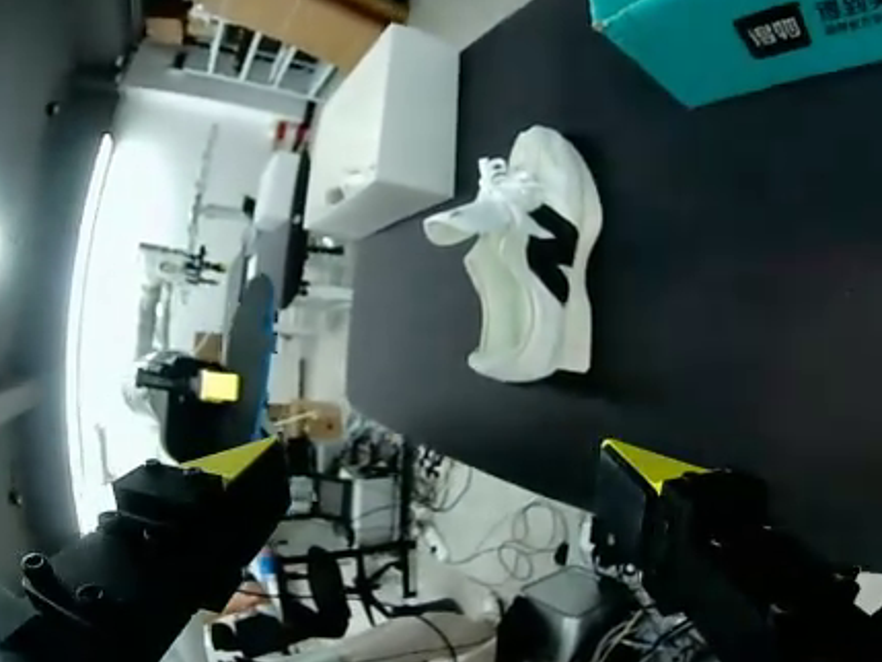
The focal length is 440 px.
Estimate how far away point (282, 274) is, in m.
1.738
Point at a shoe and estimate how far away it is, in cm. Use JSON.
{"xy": [531, 221], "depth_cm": 43.0}
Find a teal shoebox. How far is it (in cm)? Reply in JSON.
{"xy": [741, 13], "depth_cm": 20.6}
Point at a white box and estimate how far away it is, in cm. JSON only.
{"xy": [385, 132], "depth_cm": 62.1}
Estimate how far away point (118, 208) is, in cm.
389.0
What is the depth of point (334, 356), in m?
3.279
